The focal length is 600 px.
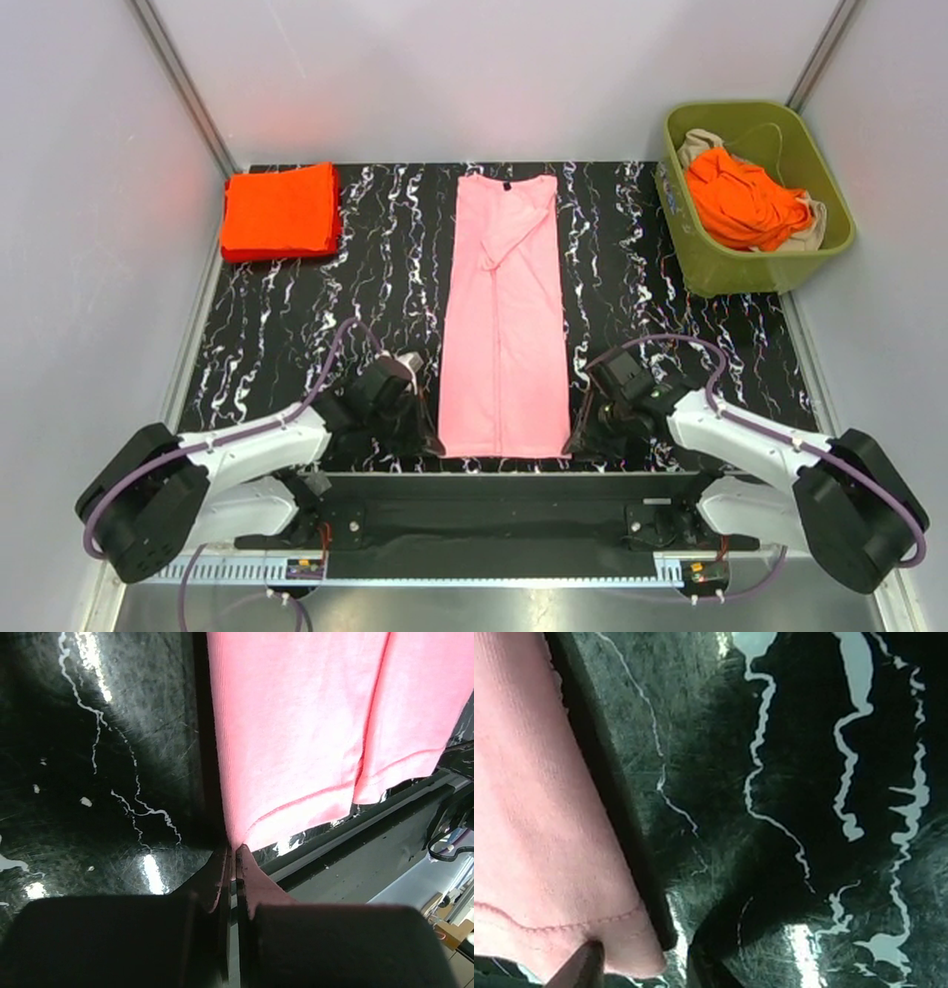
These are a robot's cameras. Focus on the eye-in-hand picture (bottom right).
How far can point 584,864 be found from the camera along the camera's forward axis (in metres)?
0.130

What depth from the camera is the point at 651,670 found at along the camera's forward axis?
103 millimetres

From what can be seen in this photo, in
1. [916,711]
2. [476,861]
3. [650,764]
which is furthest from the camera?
[476,861]

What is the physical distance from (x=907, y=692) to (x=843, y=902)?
45 millimetres

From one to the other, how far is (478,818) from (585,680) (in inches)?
1.84

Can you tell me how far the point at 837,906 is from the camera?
121 mm

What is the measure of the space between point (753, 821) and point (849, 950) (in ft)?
0.122

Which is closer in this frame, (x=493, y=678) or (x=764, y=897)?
(x=493, y=678)

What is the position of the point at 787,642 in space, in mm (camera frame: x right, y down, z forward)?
(11, -25, 93)

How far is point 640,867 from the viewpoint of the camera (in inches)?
5.29

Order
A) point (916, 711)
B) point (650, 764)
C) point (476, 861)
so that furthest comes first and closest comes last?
point (476, 861) → point (650, 764) → point (916, 711)

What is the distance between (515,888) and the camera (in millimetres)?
142

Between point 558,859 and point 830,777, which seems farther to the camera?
point 558,859

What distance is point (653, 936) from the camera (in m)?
0.143

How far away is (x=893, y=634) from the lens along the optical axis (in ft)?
0.287

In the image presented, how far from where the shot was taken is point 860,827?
0.356 ft

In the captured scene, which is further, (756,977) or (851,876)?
(756,977)

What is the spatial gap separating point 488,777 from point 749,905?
62mm

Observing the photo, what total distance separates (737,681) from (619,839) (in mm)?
48

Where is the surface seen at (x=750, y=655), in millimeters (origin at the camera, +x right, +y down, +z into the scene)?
(6, -23, 96)

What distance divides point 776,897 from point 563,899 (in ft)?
0.164

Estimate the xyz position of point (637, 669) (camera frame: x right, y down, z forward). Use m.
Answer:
(-0.013, -0.024, 0.104)

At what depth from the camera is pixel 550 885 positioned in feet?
0.446
